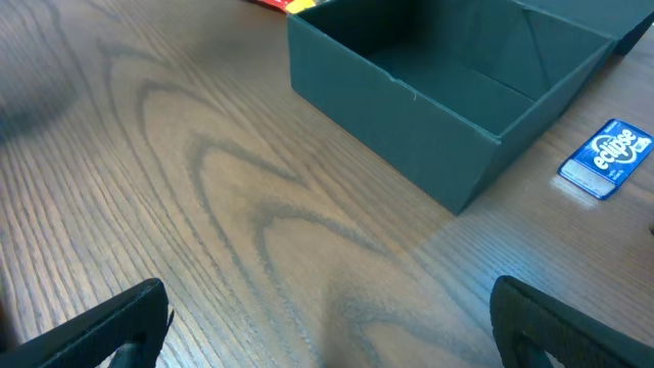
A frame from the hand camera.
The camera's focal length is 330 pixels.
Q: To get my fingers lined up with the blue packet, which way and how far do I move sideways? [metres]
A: 0.230 to the right
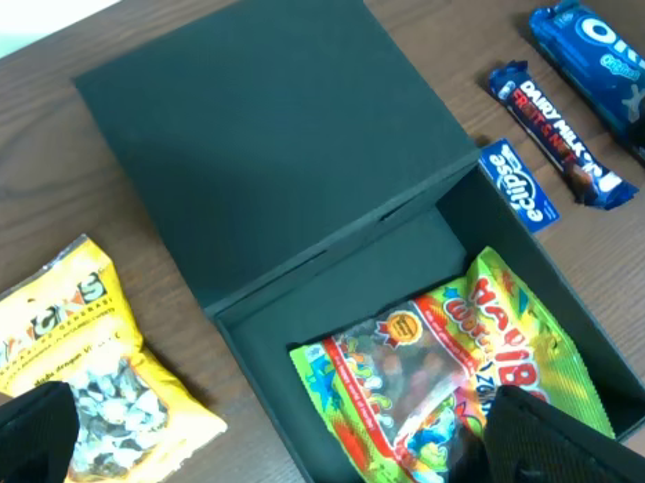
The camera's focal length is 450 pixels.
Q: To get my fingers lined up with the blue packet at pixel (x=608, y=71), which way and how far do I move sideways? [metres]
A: 0.272 to the right
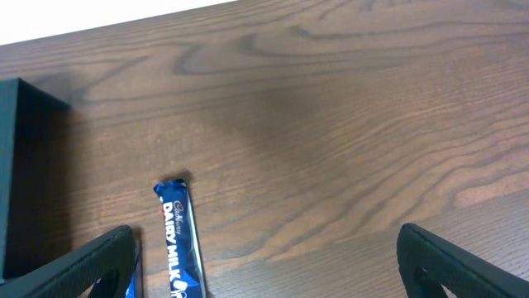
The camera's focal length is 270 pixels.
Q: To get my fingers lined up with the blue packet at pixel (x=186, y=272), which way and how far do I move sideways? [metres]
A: 0.074 to the left
